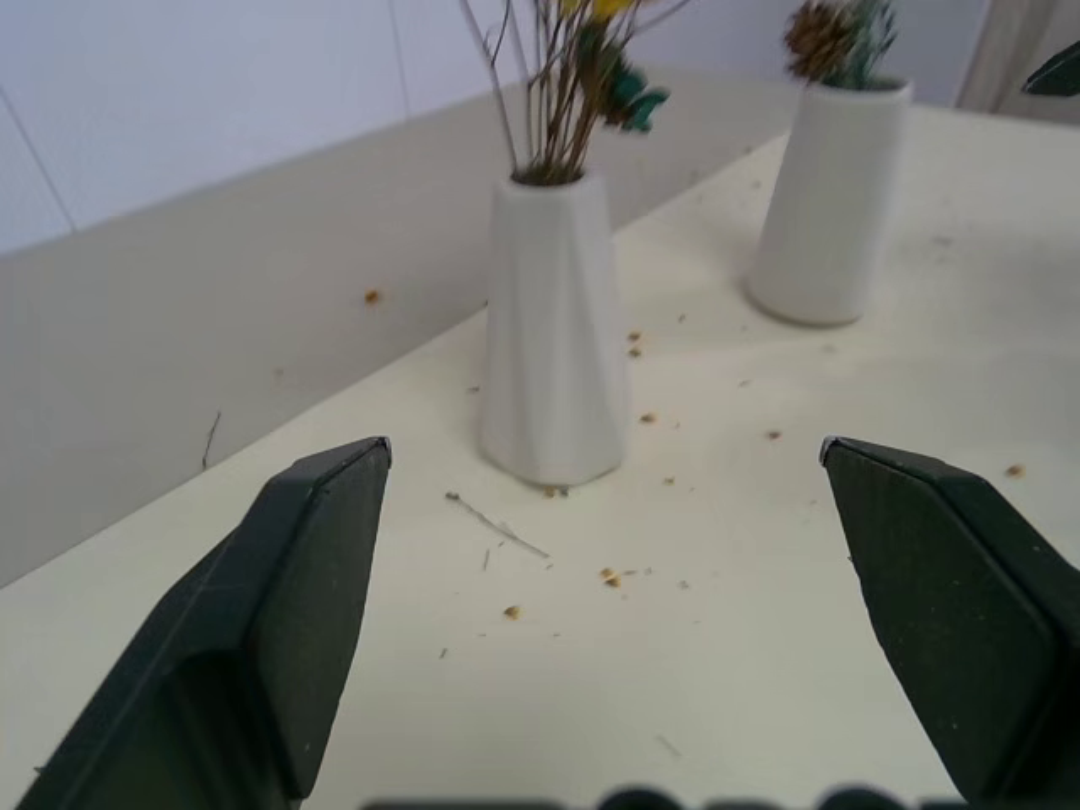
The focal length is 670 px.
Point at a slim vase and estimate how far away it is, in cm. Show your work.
Pixel: (557, 392)
Endpoints: (488, 330), (623, 330)
Apparent size = 623 - 488 = 135 px
Physical size ≈ 5.9 cm
Distance = focal length * physical size / apparent size = 670 * 5.9 / 135 = 29.3 cm
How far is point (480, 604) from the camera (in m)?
0.278
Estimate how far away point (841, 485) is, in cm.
9.6
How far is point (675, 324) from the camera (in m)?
0.430
